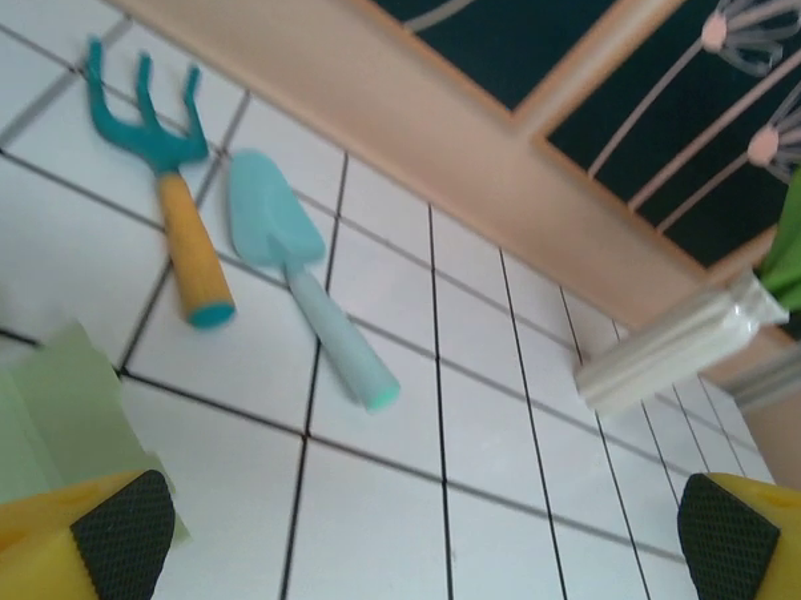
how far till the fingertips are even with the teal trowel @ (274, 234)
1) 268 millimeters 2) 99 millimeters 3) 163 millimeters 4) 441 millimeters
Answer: 1)
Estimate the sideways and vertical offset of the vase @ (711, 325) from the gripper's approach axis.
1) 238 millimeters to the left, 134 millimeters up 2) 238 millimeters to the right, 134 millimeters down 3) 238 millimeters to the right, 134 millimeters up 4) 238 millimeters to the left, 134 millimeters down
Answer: 2)
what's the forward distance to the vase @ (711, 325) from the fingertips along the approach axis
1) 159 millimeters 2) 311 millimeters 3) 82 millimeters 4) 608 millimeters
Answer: 2)
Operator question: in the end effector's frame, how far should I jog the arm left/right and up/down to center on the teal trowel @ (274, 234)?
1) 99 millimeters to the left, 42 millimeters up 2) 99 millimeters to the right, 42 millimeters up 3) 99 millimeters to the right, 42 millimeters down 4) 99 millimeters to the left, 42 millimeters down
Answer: 4)
